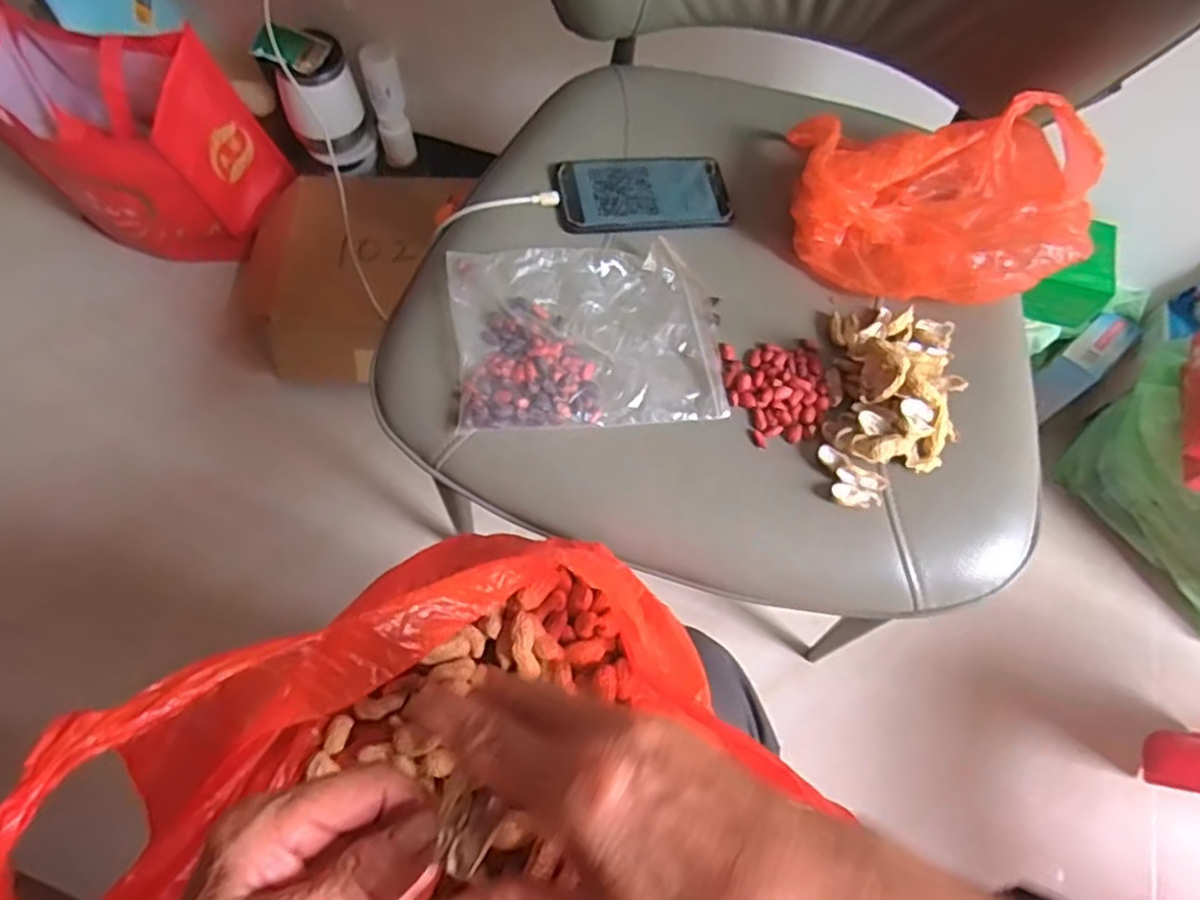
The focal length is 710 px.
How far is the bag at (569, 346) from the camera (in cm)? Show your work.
Edges: (454, 334), (715, 334)
Physical span ~ 18.5 cm
Span in pixels = 715 - 454 = 261 px
Depth = focal length * physical span / span in pixels = 710 * 18.5 / 261 = 50.3 cm
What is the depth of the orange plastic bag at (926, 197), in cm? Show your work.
Edges: (789, 211), (1101, 177)
Physical span ~ 22.9 cm
Span in pixels = sqrt((1101 - 789)**2 + (211 - 177)**2) = 314 px
Depth = focal length * physical span / span in pixels = 710 * 22.9 / 314 = 51.8 cm
